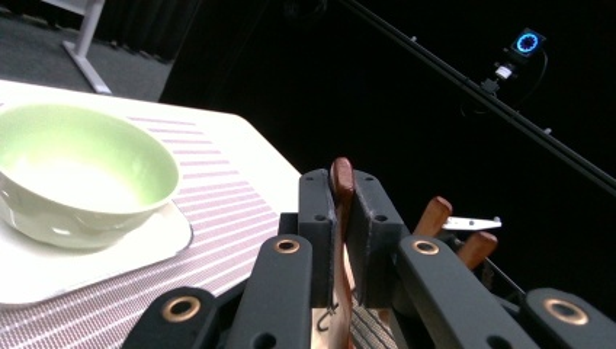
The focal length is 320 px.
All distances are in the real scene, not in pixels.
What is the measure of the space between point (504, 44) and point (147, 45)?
2.272 m

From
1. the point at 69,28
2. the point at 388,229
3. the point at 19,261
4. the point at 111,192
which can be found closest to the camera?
the point at 388,229

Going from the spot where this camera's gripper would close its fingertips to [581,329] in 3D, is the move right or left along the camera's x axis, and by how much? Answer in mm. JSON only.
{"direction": "right", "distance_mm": 33}

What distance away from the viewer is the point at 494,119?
44.19 inches

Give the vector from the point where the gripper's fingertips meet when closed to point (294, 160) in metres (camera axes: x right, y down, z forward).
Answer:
(-0.079, -0.079, 1.483)

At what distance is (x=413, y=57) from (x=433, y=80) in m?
0.123

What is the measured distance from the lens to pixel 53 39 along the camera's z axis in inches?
71.04

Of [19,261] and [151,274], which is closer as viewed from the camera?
[19,261]

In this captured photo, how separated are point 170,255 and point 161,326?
9.50 inches

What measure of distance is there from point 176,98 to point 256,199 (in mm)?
1351

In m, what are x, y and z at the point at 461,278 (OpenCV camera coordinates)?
(0.029, 0.020, 0.059)

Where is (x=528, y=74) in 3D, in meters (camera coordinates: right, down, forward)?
(0.735, -0.334, 1.044)

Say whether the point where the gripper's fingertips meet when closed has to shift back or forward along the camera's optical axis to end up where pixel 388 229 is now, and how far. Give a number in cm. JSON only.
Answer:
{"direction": "back", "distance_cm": 3.6}

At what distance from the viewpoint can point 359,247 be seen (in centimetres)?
8.4

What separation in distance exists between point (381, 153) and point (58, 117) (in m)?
1.226

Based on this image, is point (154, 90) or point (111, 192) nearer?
point (111, 192)

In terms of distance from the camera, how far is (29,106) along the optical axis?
223mm

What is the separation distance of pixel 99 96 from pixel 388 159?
44.27 inches

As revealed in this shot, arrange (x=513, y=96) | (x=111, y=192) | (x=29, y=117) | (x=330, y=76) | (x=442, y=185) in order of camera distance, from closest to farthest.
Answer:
(x=29, y=117), (x=111, y=192), (x=513, y=96), (x=442, y=185), (x=330, y=76)

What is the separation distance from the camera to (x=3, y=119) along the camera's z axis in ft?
0.671

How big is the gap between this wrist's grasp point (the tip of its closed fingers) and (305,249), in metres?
0.047

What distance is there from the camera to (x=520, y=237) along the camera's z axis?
1.122 metres

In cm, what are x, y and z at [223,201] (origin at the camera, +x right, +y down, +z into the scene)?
(-10.4, 3.3, 38.8)

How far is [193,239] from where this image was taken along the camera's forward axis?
31.2cm

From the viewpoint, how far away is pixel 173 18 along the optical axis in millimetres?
2272

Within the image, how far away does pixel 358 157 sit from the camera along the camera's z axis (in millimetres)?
1416

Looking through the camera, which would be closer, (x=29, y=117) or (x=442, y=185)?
(x=29, y=117)
